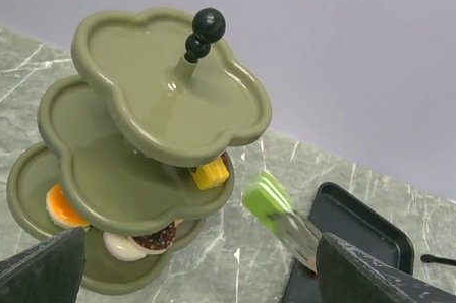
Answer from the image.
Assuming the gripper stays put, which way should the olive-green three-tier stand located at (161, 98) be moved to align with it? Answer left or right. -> right
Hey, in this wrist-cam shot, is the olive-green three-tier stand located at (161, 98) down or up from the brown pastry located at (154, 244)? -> up
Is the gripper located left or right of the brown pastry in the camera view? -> right
